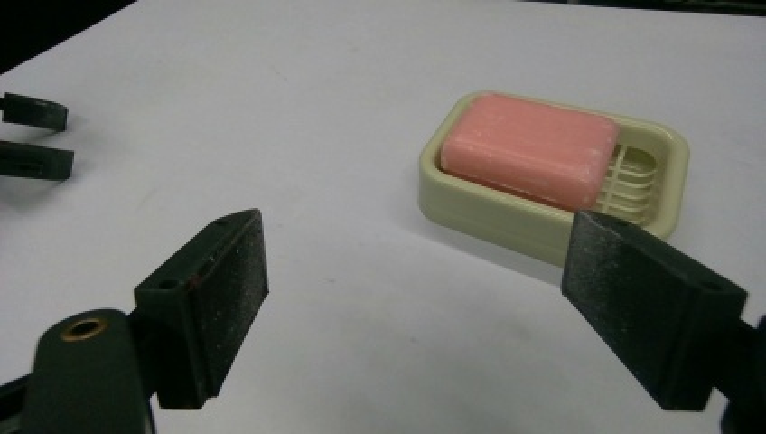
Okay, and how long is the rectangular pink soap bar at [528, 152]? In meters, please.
About 0.074 m

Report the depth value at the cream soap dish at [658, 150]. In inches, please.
About 7.9 in

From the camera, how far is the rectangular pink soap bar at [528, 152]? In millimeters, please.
About 186 mm

